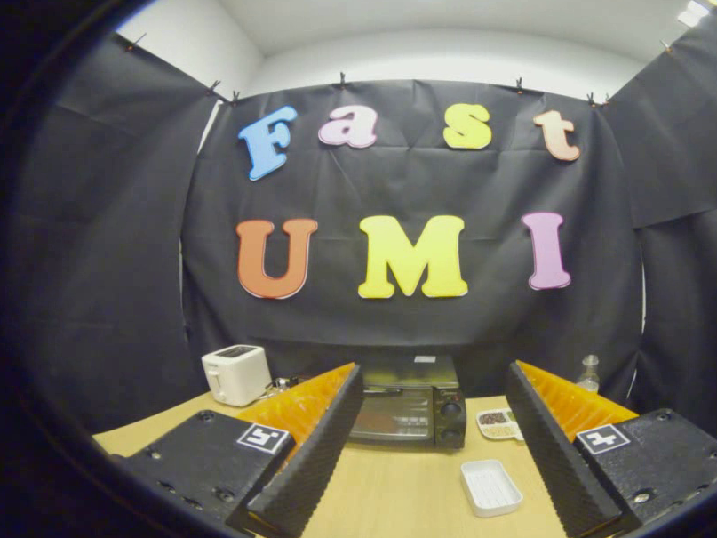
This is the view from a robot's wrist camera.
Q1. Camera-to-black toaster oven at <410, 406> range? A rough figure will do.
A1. ~504 mm

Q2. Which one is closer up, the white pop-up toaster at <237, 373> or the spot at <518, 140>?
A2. The white pop-up toaster at <237, 373>

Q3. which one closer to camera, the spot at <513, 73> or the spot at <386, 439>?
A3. The spot at <386, 439>

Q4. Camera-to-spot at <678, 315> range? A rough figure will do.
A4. ~474 mm

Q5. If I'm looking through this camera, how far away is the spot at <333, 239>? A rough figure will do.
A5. ~958 mm

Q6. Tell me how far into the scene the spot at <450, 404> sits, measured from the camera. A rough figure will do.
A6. ~442 mm

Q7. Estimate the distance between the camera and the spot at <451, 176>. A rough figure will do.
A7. ~913 mm

